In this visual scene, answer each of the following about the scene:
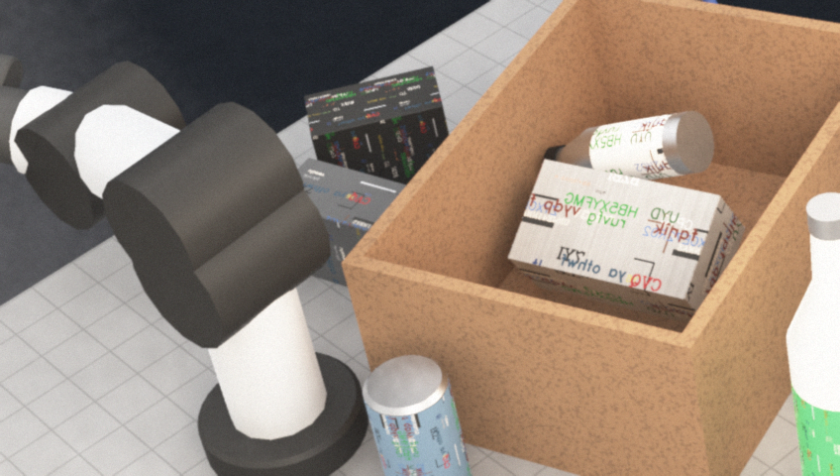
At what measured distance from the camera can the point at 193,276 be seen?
66.93 inches

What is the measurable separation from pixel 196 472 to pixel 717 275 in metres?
0.456

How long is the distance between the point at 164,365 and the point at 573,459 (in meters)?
0.403

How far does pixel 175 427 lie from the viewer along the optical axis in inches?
75.71

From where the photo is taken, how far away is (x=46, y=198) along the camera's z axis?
202.1 cm

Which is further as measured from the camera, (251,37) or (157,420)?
(251,37)

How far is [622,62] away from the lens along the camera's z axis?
2.038m

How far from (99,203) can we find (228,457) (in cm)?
27.2

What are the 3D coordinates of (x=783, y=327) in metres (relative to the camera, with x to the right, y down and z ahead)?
(0.281, 0.069, 1.775)

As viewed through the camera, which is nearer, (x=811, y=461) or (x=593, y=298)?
(x=811, y=461)

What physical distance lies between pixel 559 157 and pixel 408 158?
178mm

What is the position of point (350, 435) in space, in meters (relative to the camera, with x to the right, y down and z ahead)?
(-0.056, 0.159, 1.840)

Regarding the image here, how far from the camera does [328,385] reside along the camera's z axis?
1.875m

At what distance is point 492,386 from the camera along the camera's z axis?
177.6cm

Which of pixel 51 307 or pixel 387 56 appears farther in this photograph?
pixel 387 56

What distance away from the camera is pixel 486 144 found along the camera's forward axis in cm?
191.1

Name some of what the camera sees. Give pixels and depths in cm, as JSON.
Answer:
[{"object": "bottle", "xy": [643, 147], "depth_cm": 189.5}]

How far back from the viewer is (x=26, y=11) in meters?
4.076
